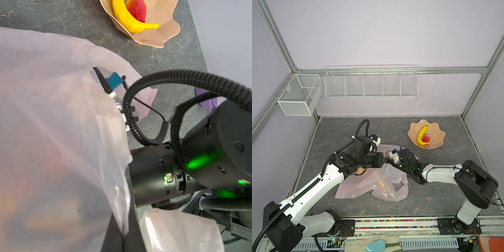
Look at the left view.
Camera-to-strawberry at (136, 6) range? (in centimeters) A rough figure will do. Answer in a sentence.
The camera depth at the strawberry at (136, 6) is 36 cm.
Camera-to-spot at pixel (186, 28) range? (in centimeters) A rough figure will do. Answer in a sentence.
The camera depth at the spot at pixel (186, 28) is 57 cm.
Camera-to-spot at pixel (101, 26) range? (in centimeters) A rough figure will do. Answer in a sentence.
The camera depth at the spot at pixel (101, 26) is 36 cm.
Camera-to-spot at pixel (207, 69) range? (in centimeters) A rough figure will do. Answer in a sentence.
The camera depth at the spot at pixel (207, 69) is 62 cm.
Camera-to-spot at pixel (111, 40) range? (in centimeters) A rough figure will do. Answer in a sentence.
The camera depth at the spot at pixel (111, 40) is 38 cm.
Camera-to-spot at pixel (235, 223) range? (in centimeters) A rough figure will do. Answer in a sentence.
The camera depth at the spot at pixel (235, 223) is 16 cm.
